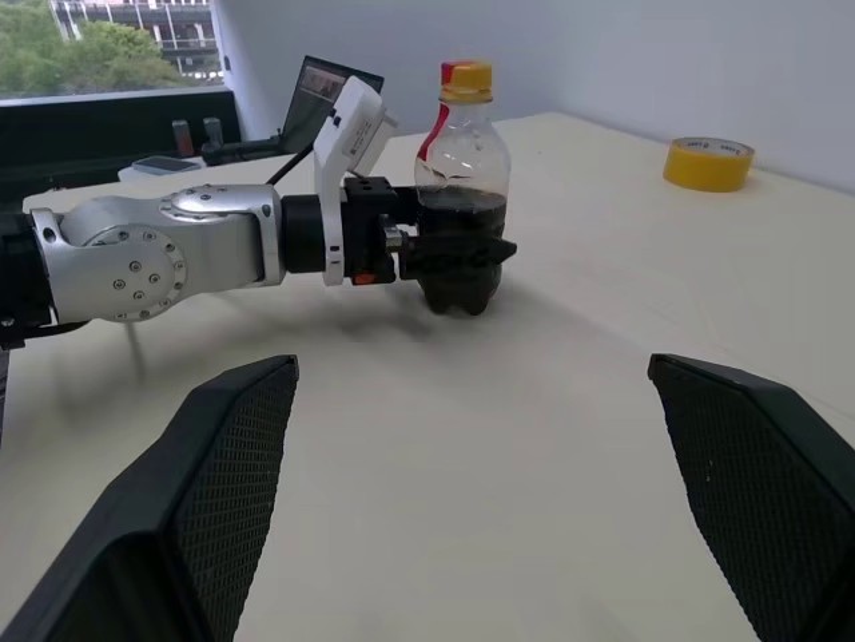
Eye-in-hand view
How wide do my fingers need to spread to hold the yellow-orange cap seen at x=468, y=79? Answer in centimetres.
The yellow-orange cap seen at x=468, y=79 has a width of 2.8cm.
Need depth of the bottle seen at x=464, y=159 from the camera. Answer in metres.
The estimated depth of the bottle seen at x=464, y=159 from the camera is 0.322m.
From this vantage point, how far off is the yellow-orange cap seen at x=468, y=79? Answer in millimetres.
Measured from the camera, the yellow-orange cap seen at x=468, y=79 is 301mm away.
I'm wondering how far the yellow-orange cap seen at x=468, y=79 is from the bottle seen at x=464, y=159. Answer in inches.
The distance separating the bottle seen at x=464, y=159 and the yellow-orange cap seen at x=468, y=79 is roughly 1.8in.
